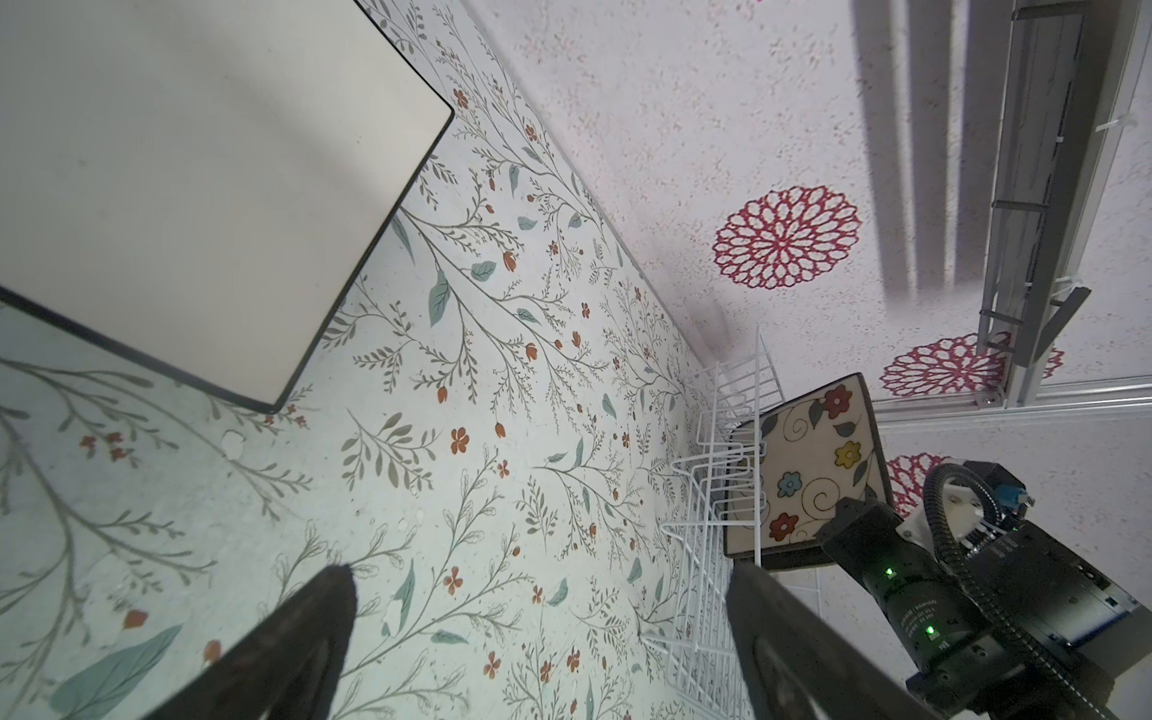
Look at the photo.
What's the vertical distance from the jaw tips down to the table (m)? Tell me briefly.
To bring its tips level with the table, the hand must descend 0.151 meters.

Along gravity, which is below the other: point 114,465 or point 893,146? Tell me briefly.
Of point 114,465 and point 893,146, point 114,465 is lower.

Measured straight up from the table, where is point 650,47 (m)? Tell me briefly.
Measured up from the table, point 650,47 is at 0.110 meters.

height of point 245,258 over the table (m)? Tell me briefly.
Point 245,258 is 0.020 meters above the table.

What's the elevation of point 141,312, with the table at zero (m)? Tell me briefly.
Relative to the table, the height of point 141,312 is 0.021 meters.

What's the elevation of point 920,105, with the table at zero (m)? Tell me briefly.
Relative to the table, the height of point 920,105 is 0.304 meters.

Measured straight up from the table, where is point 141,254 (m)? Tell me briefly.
Relative to the table, the height of point 141,254 is 0.016 meters.

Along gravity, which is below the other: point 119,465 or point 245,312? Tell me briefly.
Of point 119,465 and point 245,312, point 119,465 is lower.

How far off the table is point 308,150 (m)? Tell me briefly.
Point 308,150 is 0.017 meters above the table.

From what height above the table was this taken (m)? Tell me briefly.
The lens's height over the table is 0.218 meters.

